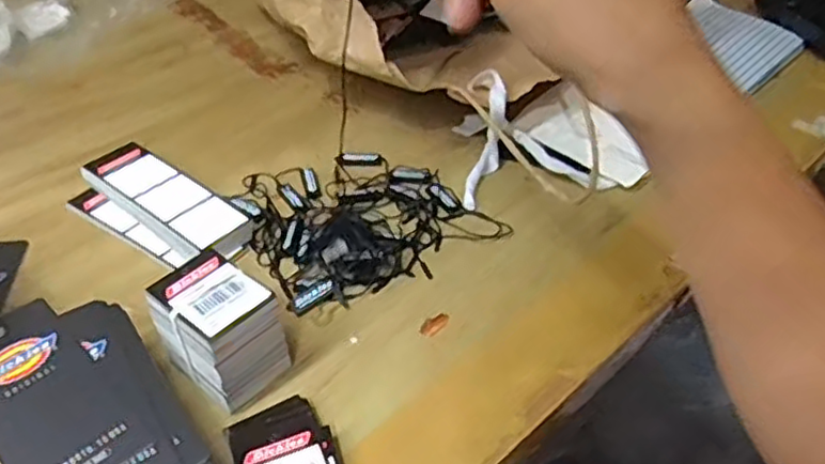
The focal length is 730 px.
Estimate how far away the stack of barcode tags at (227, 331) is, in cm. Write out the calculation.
Edge pixels: (181, 266), (263, 390)
Real span ≈ 7.1 cm
Span in the image = sqrt((263 - 181)^2 + (390 - 266)^2) = 149 px
Distance = focal length * real span / span in the image = 730 * 7.1 / 149 = 34.8 cm
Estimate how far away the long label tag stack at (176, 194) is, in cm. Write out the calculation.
Edge pixels: (108, 153), (236, 252)
Real span ≈ 9.9 cm
Span in the image = sqrt((236 - 108)^2 + (252 - 153)^2) = 162 px
Distance = focal length * real span / span in the image = 730 * 9.9 / 162 = 44.6 cm
